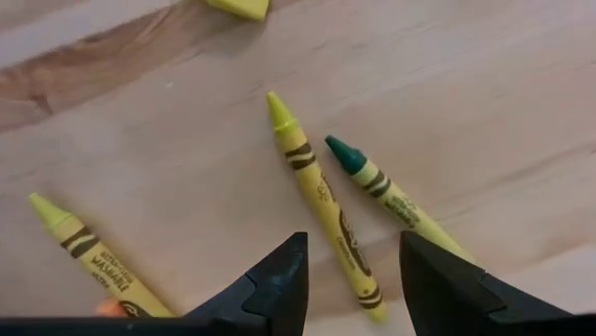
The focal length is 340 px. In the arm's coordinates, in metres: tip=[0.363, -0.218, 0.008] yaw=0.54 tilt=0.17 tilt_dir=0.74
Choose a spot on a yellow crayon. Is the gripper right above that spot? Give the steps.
Yellow crayon: pixel (329, 204)
Where the gripper would land: (350, 236)
Gap right in the image: about -0.008 m
Gap up in the image: about 0.013 m
Image right, in the arm's axes = (cos(yaw), sin(yaw)) = (cos(0.54), sin(0.54)) = (0.858, 0.514)
Image up, in the arm's axes = (-sin(yaw), cos(yaw)) = (-0.514, 0.858)
Move = gap right * image right + gap up * image up = -0.008 * (0.858, 0.514) + 0.013 * (-0.514, 0.858) = (-0.014, 0.007) m
Target = tip + move = (0.363, -0.218) + (-0.014, 0.007) = (0.349, -0.211) m
Length of the move = sqrt((-0.014)^2 + 0.007^2) = 0.016 m
Lined up (within 0.02 m)? 0.016 < 0.02, so yes
